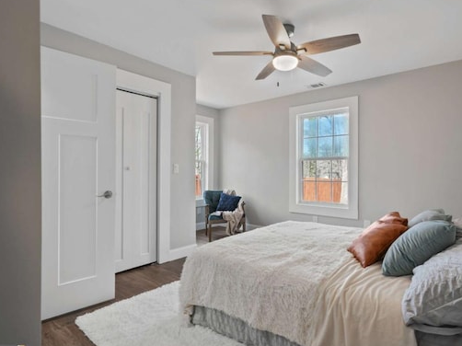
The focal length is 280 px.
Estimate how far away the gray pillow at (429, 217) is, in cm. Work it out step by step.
Opposite edges: (408, 222), (451, 216)
True size ≈ 31.7 cm
Size in the image = √((451 − 408)² + (222 − 216)²) = 43 px
Distance from the camera = focal length × true size ÷ size in the image = 280 × 31.7 ÷ 43 = 206.4 cm
